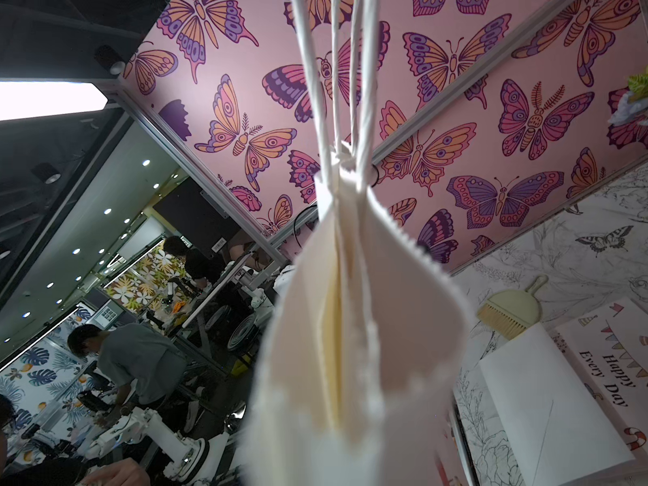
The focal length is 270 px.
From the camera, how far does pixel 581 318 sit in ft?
1.509

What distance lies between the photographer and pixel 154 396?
7.781 ft

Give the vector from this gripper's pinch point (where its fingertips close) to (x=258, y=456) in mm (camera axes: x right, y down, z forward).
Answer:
(-21, -8, -37)

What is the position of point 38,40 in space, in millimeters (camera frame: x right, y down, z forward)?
(-2068, -1375, 2119)

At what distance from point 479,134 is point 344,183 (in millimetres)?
745

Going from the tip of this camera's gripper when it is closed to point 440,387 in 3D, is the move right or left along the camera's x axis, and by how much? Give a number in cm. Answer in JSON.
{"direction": "right", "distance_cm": 1.6}

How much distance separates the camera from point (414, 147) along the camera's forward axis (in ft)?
2.297

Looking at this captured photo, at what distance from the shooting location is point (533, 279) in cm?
58.2

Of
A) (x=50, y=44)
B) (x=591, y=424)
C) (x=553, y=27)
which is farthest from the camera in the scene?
(x=50, y=44)

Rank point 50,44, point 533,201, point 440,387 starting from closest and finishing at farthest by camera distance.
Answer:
point 440,387 < point 533,201 < point 50,44

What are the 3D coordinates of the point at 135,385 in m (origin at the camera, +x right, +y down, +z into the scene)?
(-1.516, 1.080, 2.354)

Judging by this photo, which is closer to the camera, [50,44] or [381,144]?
[381,144]

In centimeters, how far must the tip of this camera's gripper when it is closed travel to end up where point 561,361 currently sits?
51.8

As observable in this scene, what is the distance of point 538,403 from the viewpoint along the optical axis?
16.52 inches

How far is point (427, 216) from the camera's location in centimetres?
78.1

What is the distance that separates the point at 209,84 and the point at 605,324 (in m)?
0.956

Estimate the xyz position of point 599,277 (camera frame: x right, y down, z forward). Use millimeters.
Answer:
(528, 62, 487)

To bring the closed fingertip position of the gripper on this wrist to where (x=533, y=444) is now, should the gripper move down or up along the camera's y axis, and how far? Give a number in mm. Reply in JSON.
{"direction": "down", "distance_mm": 237}

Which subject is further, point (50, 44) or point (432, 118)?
point (50, 44)

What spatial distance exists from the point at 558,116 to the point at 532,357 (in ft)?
1.780

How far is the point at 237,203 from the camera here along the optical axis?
84.2 centimetres

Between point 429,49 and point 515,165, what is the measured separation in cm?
35.6

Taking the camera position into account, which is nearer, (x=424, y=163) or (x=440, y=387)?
(x=440, y=387)

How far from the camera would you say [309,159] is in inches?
29.73

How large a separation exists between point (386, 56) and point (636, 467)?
2.536 feet

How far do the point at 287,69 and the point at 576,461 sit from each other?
2.812 feet

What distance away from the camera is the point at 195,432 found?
0.073 m
